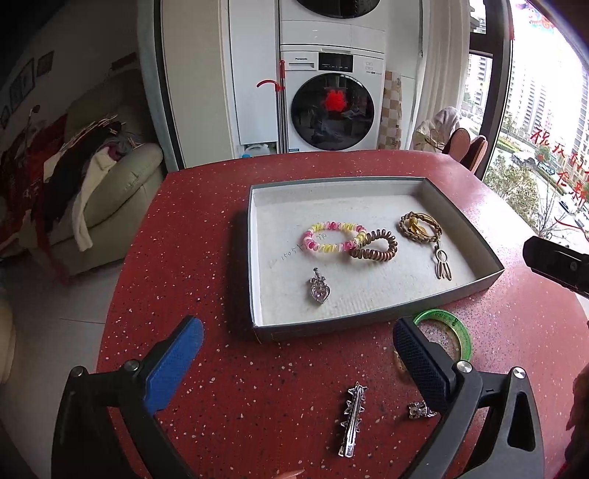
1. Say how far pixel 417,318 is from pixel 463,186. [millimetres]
397mm
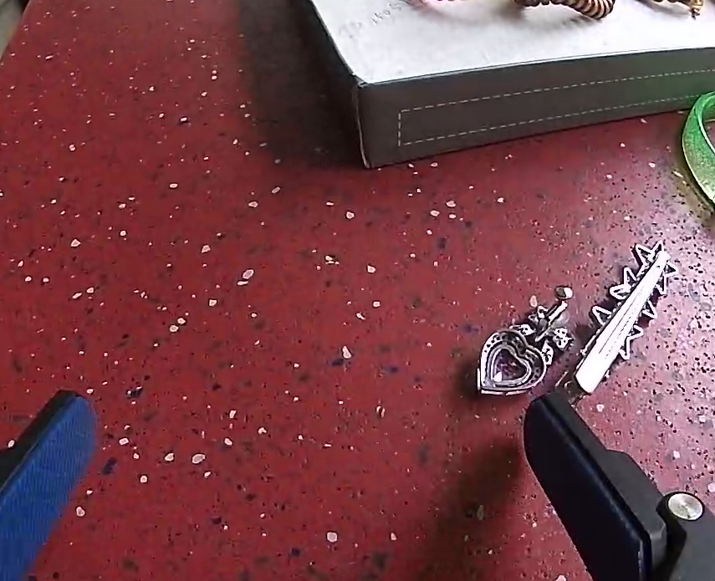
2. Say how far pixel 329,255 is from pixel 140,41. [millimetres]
188mm
